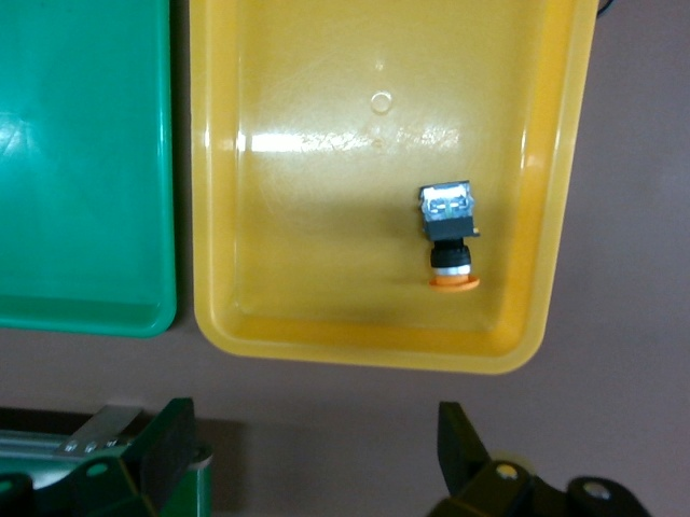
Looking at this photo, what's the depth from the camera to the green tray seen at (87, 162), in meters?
0.328 m
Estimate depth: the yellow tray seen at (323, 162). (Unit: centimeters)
31.8 cm
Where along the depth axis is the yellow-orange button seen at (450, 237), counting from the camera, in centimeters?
29.6 cm
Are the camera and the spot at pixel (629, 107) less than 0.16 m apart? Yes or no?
no
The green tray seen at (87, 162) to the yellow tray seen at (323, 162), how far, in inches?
7.4 in
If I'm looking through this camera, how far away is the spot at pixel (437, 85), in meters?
0.303 m
